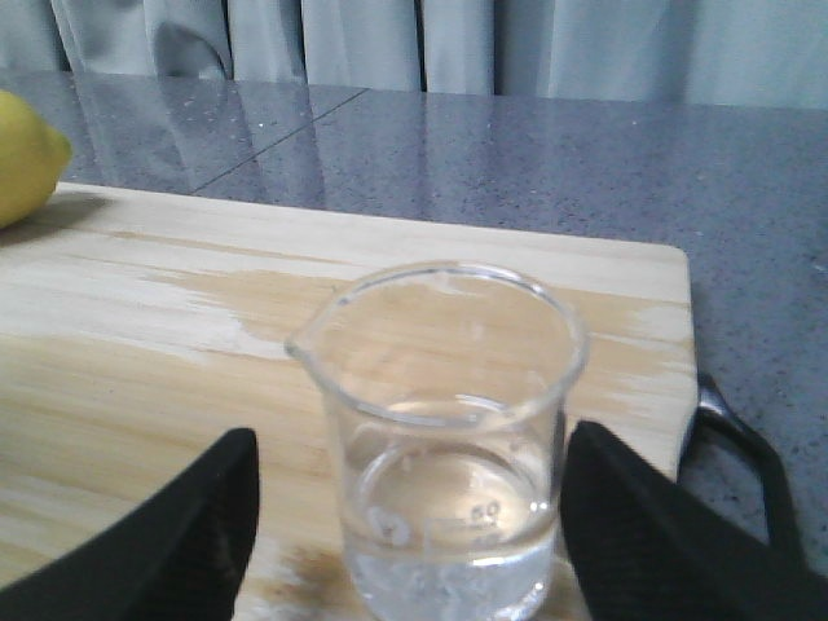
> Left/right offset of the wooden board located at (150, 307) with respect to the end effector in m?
0.098 to the left
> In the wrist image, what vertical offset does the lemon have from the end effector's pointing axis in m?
0.031 up
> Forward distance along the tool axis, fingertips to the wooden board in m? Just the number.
0.122
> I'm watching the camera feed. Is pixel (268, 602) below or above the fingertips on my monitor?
below
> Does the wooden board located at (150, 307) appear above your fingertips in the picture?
yes
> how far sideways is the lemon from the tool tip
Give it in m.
0.170 to the left
